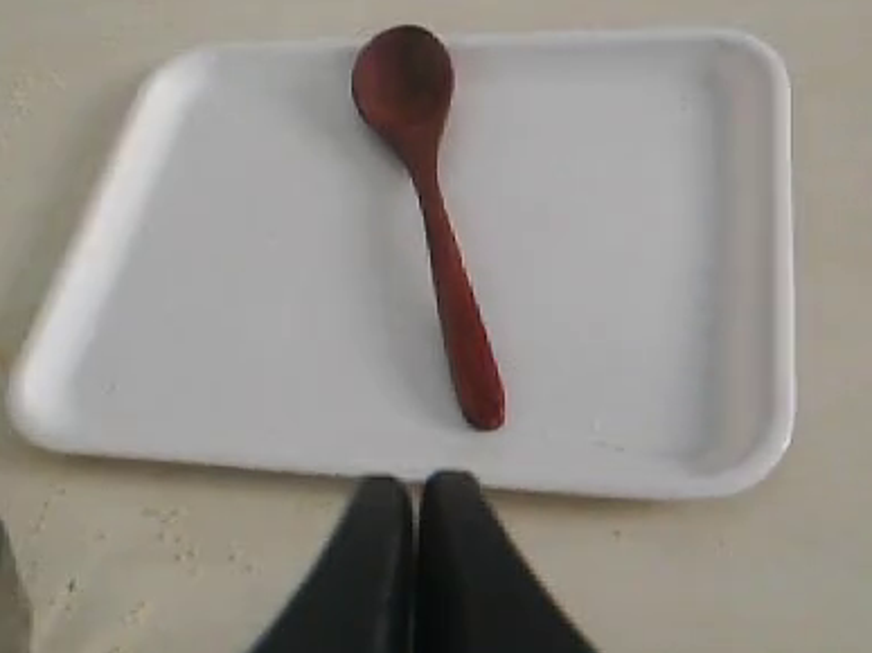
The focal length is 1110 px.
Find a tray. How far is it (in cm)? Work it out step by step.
Pixel: (237, 316)
Opposite edges: (64, 264), (792, 264)
Span in pixels = 792 - 64 = 728 px
True span: about 26.2 cm
Depth = focal length * true span / span in pixels = 1110 * 26.2 / 728 = 39.9 cm
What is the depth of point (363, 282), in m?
0.399
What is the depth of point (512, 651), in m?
0.082
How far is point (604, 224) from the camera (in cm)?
39.3
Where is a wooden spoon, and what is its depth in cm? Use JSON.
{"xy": [404, 77], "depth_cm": 43.9}
